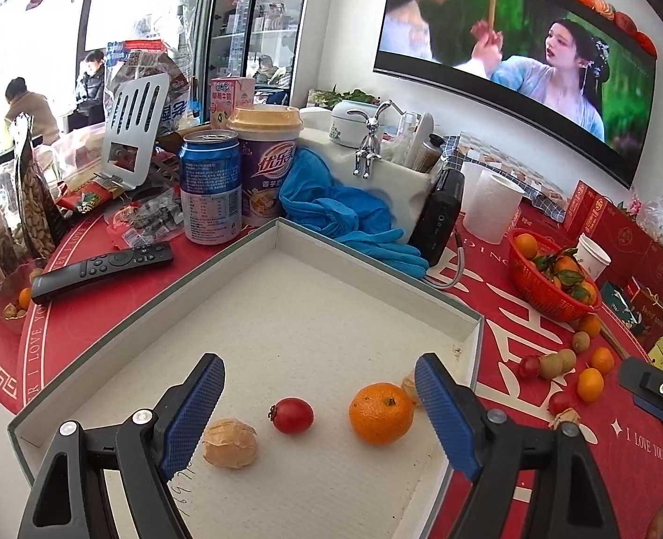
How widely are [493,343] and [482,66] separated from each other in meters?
1.791

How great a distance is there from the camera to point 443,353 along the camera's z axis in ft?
0.721

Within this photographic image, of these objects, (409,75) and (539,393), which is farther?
(409,75)

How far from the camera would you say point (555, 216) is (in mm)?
1226

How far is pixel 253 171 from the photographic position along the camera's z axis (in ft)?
0.919

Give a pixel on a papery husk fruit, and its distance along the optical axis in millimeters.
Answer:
[230, 443], 118 millimeters

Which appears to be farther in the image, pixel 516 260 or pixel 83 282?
pixel 516 260

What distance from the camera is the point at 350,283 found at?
0.263 meters

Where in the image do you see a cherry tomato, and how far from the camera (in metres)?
[292, 415], 0.141 metres

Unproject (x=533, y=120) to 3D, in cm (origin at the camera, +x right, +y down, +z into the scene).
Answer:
(121.6, -90.6, 124.0)

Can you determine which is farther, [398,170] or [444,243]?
[444,243]

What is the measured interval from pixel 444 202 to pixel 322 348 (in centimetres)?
19.0

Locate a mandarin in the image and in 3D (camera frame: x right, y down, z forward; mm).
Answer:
(381,413), at (28, 77, 139)

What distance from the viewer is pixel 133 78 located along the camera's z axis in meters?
0.254

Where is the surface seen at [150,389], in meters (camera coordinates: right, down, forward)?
(-0.117, 0.077, 0.148)

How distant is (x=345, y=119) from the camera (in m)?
0.275

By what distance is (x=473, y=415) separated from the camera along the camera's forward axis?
2.76 inches

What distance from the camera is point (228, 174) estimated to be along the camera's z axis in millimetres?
244

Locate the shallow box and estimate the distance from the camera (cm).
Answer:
(241, 261), 24.3 cm

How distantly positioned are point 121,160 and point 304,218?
251 mm

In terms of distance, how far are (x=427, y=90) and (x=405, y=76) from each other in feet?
0.539
